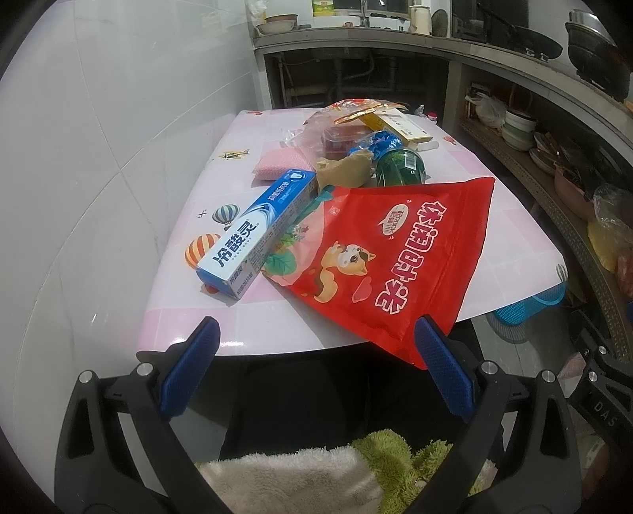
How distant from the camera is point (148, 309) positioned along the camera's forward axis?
23.8 cm

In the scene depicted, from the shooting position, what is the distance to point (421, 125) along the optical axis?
1.762 feet

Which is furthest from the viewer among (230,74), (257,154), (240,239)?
(230,74)

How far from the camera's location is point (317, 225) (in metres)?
0.259

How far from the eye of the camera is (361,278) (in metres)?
0.186

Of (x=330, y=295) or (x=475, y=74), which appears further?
(x=475, y=74)

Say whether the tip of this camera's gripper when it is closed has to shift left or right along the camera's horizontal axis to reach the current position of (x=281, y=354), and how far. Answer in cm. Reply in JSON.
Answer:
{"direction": "left", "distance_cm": 3.3}

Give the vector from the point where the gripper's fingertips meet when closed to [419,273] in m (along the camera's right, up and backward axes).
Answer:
(0.066, 0.021, -0.017)

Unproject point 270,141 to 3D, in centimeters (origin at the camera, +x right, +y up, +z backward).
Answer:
(-10.7, 24.4, -49.0)

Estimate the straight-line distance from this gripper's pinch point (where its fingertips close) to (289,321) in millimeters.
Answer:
101

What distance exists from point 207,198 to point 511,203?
51.9 cm

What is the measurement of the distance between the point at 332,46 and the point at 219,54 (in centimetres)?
69.9

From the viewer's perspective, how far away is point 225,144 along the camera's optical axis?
0.508m

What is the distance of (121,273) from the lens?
9.50 inches

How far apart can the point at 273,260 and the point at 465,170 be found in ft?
1.273

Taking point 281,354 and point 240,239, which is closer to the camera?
point 281,354

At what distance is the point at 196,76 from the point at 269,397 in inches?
25.37

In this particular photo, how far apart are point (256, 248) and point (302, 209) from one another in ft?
0.296

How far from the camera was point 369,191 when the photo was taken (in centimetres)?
24.4

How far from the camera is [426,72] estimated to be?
1175 mm

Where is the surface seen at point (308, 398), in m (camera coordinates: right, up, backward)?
(-0.010, -0.138, -0.200)

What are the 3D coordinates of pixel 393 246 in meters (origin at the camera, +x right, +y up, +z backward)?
(0.057, 0.004, -0.180)

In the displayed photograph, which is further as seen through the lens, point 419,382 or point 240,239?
point 240,239

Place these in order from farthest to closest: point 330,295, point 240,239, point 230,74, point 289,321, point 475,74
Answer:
point 475,74, point 230,74, point 240,239, point 289,321, point 330,295

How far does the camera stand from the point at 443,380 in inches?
2.94

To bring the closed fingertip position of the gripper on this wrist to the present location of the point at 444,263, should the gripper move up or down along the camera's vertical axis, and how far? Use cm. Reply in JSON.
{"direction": "up", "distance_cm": 2.7}

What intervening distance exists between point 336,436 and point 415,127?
0.426 meters
